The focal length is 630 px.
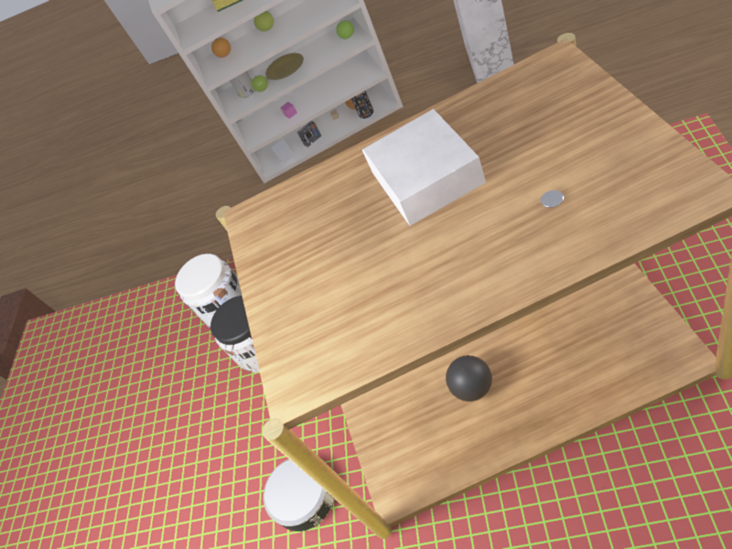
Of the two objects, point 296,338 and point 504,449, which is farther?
point 504,449

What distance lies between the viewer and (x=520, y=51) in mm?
2594

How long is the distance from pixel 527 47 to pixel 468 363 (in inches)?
85.88

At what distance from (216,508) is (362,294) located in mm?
435

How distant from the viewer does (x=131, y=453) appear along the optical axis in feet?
3.080

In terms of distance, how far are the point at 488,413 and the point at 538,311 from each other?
0.513 feet

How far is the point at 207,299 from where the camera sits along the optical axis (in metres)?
0.940

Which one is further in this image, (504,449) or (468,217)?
(504,449)

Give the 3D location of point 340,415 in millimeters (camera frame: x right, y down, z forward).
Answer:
(-34, 192, 855)

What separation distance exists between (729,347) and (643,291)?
152 millimetres

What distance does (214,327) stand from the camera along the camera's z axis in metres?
0.903

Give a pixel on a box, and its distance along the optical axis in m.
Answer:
[424, 166], 0.600 m

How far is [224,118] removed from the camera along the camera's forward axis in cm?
239.4

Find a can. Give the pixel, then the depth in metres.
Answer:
(296, 499), 0.766 metres

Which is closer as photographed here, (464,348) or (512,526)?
(512,526)

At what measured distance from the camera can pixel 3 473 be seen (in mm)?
1002

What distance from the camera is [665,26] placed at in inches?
93.78

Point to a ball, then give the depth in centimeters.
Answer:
(468, 378), 75.0 centimeters

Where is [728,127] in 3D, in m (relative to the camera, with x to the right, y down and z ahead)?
(1.151, -0.466, 2.000)

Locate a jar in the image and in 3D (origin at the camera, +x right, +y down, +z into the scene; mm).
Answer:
[207, 285], at (-235, 16, 932)

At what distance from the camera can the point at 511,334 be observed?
32.55 inches
